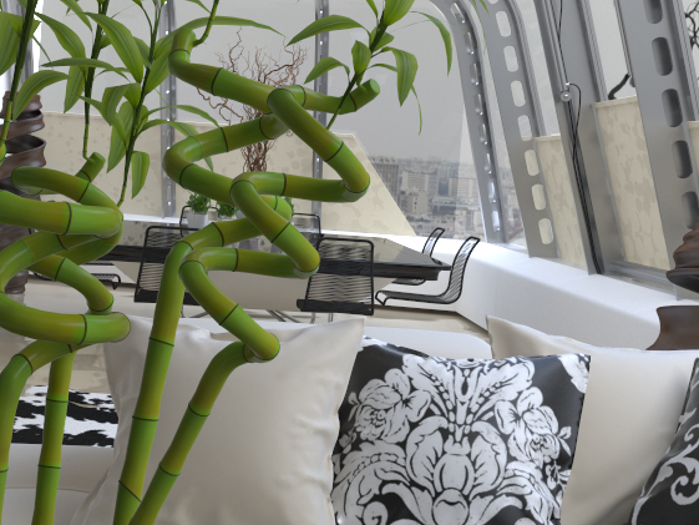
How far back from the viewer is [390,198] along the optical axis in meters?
11.3

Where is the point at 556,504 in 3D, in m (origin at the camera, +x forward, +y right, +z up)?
(2.31, 0.43, -0.50)

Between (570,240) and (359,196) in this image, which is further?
(570,240)

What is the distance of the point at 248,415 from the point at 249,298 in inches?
211

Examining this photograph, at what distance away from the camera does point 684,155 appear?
20.5ft

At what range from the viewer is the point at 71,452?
3.00 meters

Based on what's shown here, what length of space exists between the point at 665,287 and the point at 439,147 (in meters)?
4.61

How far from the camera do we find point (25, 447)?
304 centimetres

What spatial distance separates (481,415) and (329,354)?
13.7 inches

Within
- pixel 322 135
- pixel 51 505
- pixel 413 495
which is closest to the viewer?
pixel 322 135

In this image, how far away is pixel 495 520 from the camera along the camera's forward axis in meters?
2.23

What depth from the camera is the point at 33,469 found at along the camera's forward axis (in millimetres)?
2821

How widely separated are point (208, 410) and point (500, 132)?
9922 millimetres

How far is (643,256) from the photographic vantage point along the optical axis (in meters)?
7.32

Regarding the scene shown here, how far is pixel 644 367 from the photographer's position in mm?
2585

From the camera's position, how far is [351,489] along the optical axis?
91.0 inches

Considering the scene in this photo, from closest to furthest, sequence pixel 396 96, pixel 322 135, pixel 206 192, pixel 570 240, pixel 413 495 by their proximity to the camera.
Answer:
pixel 322 135 < pixel 206 192 < pixel 413 495 < pixel 570 240 < pixel 396 96

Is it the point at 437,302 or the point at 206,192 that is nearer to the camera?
the point at 206,192

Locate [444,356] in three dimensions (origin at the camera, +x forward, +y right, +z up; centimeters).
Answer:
(284, 24, -24)

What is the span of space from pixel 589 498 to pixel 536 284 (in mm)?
5792

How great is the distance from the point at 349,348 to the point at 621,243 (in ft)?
18.4

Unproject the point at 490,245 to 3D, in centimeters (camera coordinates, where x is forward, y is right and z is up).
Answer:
(1079, 138, 17)

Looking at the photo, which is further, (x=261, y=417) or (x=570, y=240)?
(x=570, y=240)
